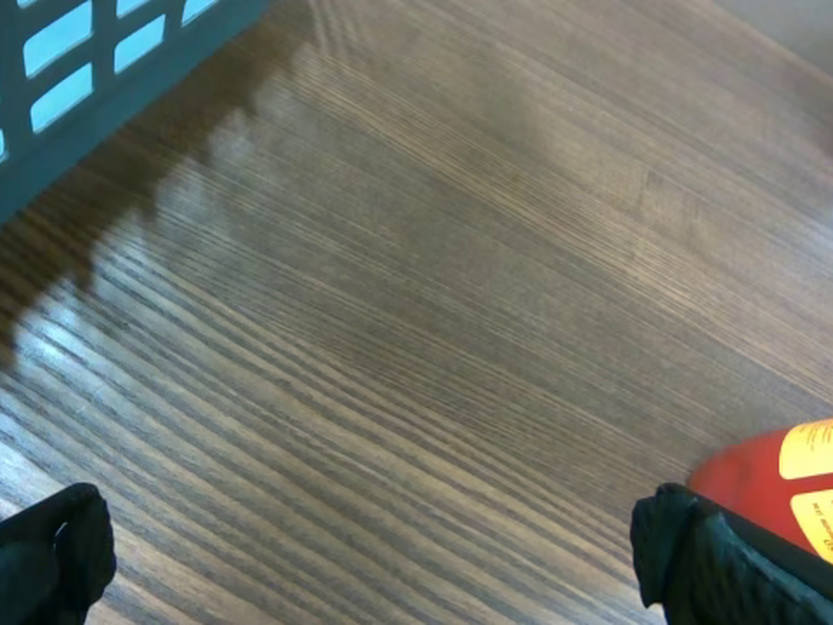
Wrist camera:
The approach-axis offset between the TCP and the bottle at <828, 480> is 0.069 metres.
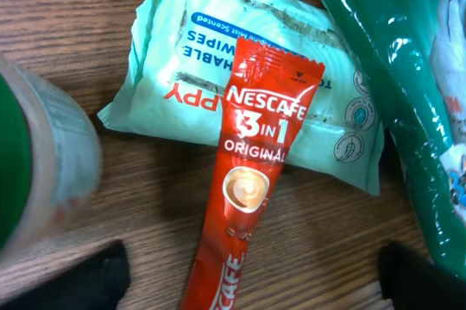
The approach-axis offset between the TCP and the wipes pack at <166, 106> is 0.027 metres.
